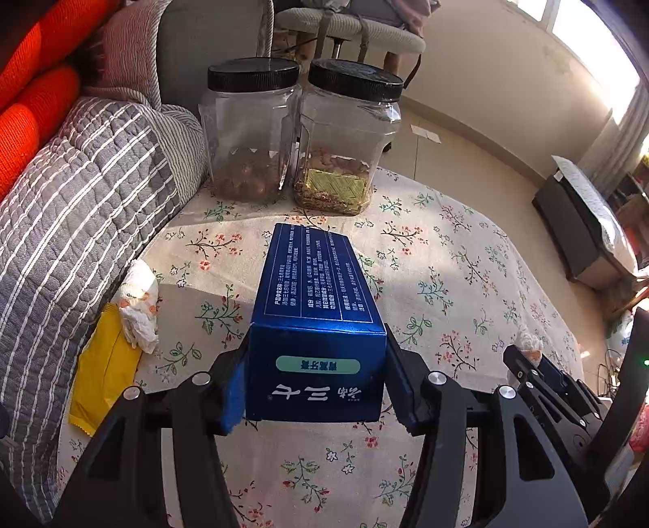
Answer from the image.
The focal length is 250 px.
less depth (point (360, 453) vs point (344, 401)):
Point (344, 401).
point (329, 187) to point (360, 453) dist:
10.3 inches.
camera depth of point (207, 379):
2.8 inches.
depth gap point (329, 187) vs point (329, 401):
6.9 inches.
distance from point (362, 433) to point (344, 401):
4.3 inches.
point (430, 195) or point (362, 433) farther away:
Point (430, 195).
